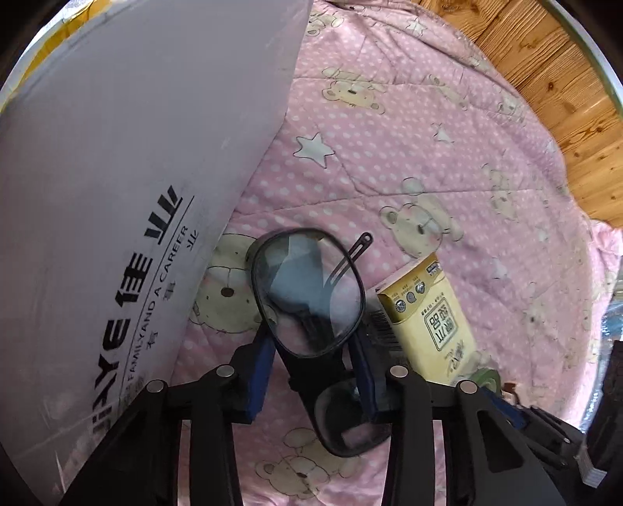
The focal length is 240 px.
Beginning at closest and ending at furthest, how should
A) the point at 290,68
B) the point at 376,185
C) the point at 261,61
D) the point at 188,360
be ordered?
the point at 261,61
the point at 290,68
the point at 188,360
the point at 376,185

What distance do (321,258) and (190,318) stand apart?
0.08m

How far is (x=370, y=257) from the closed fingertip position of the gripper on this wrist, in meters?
0.05

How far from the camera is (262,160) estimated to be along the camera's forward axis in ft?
0.46

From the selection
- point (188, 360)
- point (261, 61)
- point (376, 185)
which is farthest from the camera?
point (376, 185)

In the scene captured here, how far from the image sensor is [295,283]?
10.0 cm

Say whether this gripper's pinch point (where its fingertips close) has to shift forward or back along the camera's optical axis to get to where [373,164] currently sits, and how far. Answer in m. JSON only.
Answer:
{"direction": "forward", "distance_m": 0.024}

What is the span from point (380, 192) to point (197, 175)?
0.12 meters

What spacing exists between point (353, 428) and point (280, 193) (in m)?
0.14

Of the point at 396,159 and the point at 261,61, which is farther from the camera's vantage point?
the point at 396,159

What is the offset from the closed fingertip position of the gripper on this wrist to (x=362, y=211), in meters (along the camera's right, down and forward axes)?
(0.033, -0.068, 0.016)

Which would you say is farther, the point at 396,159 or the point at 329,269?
the point at 396,159

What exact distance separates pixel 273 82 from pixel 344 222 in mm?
90

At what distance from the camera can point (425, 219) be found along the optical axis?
0.504 feet

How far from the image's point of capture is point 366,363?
0.275 feet

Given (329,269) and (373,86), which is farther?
(373,86)

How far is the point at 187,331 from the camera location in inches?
4.62

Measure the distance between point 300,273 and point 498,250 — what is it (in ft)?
0.60

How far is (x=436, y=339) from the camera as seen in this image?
10.9 centimetres

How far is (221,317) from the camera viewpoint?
0.12 metres

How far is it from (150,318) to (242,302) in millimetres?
61

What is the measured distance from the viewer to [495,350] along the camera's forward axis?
14.9cm

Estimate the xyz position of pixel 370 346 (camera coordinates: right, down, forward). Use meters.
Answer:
(0.025, 0.035, 0.095)

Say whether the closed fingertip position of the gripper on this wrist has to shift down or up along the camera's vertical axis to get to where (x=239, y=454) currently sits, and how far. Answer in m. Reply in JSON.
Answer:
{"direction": "down", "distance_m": 0.084}

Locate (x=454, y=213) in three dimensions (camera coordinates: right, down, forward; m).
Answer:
(0.112, -0.039, 0.160)

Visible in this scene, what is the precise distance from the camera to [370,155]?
0.509 feet

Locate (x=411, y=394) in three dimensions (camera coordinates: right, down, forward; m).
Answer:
(0.031, 0.041, 0.062)
